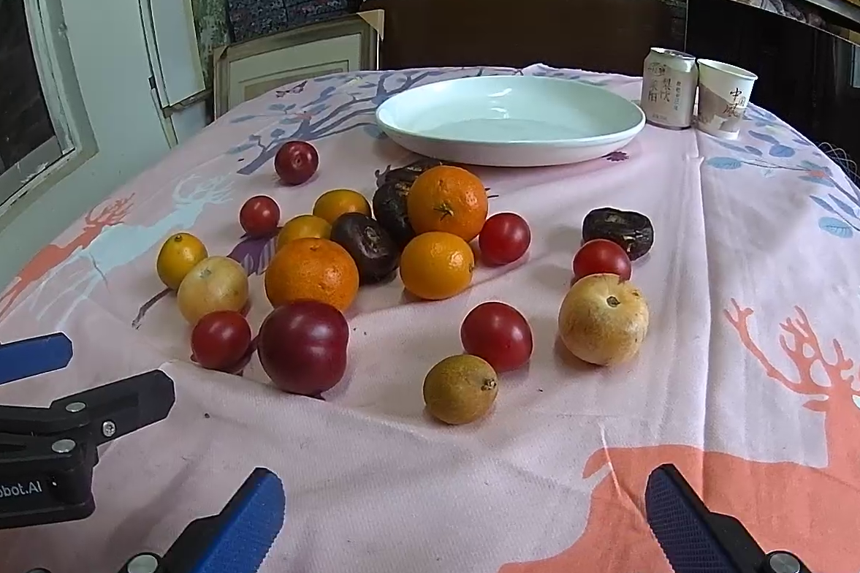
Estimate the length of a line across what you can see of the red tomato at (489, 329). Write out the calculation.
Physical span ≈ 3.1 cm
Edge pixels: (467, 316), (530, 355)
Span in the image = sqrt((530 - 467)^2 + (355 - 316)^2) = 74 px
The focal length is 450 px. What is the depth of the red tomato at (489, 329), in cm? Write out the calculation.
Distance = focal length * physical span / span in the image = 450 * 3.1 / 74 = 18.9 cm
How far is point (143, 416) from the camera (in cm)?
12.3
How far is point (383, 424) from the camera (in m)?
0.173
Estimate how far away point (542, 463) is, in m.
0.160
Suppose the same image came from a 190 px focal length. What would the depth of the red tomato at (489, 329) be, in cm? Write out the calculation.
Distance = focal length * physical span / span in the image = 190 * 3.1 / 74 = 8.0 cm
